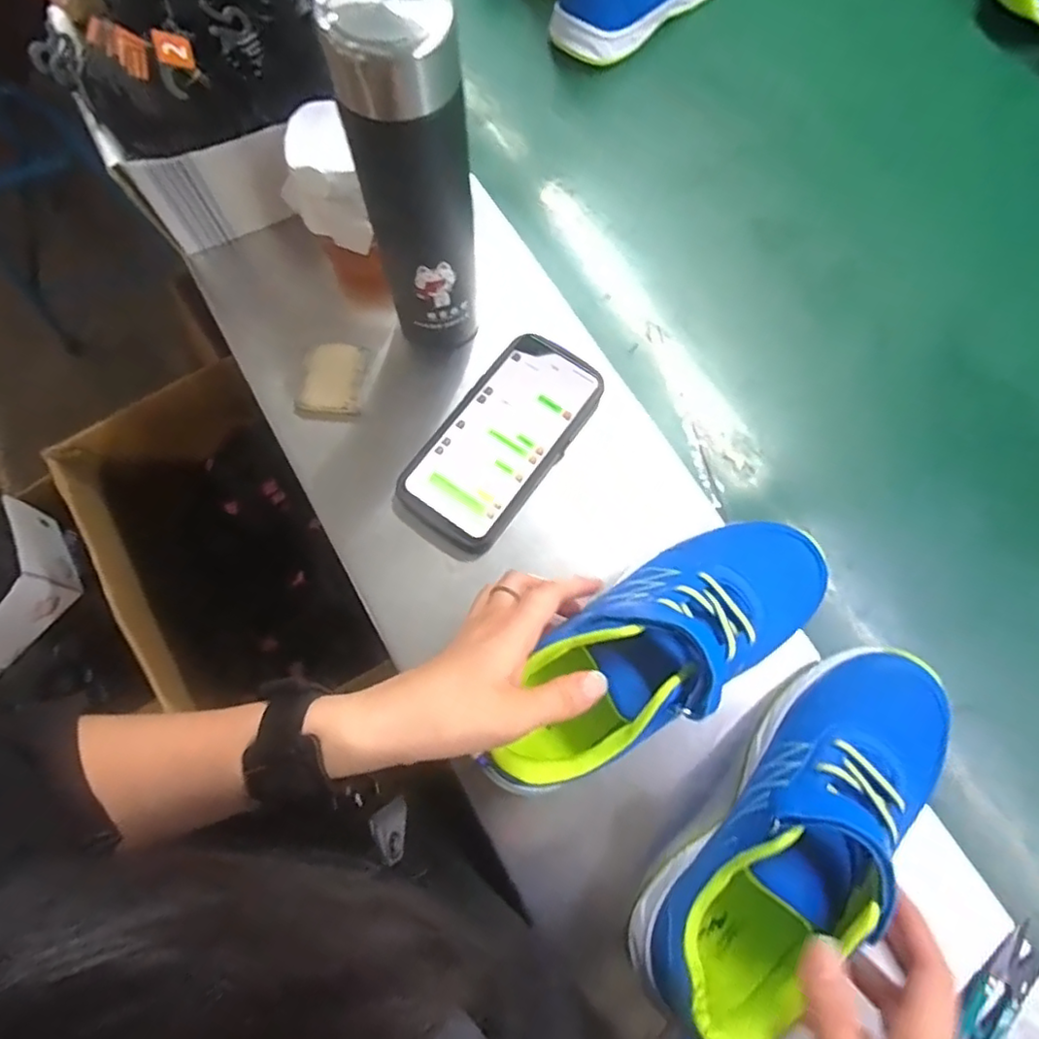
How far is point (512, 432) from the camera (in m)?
0.44
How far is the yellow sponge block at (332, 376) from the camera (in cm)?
46.3
